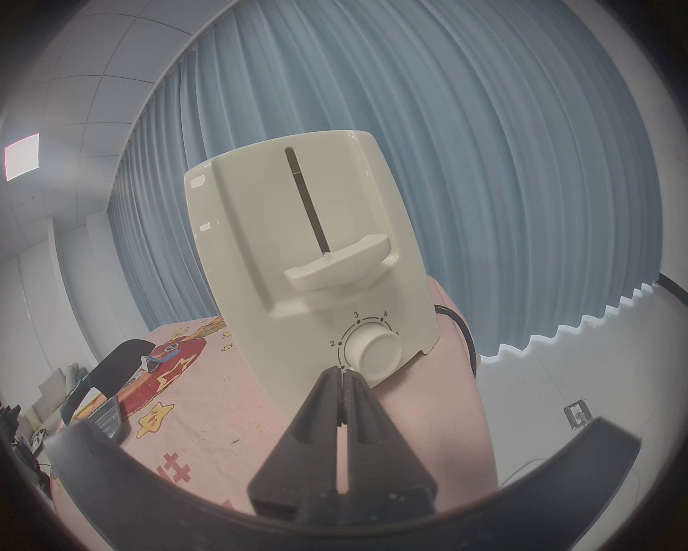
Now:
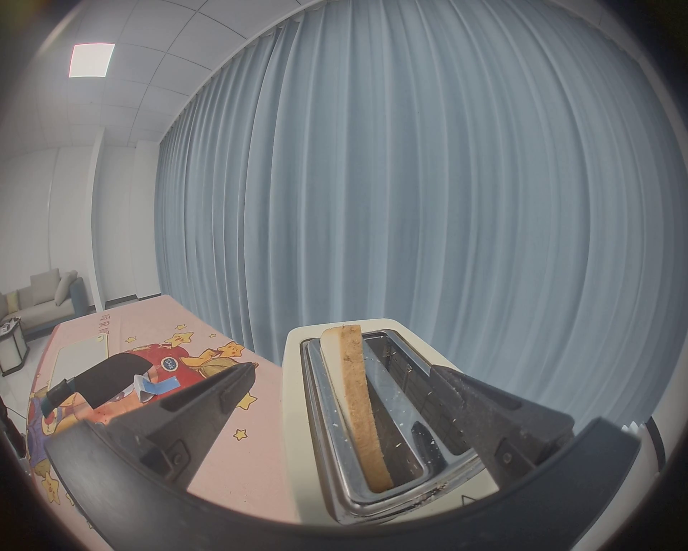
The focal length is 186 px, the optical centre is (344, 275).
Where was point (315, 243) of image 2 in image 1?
hidden
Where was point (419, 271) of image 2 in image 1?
hidden
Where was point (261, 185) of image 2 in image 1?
hidden
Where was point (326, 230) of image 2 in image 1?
hidden
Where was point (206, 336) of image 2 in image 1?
[199, 323]
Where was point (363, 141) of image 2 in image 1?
[278, 127]
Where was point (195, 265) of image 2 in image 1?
[181, 304]
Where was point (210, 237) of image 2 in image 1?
[184, 270]
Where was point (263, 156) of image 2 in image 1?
hidden
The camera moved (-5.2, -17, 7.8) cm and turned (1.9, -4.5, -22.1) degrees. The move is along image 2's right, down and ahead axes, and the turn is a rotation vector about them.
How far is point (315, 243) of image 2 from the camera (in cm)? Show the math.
Same point in image 1: hidden, so can't triangulate
Depth ≈ 80.4 cm
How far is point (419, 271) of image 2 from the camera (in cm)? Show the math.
Same point in image 1: hidden, so can't triangulate
Depth ≈ 65.1 cm
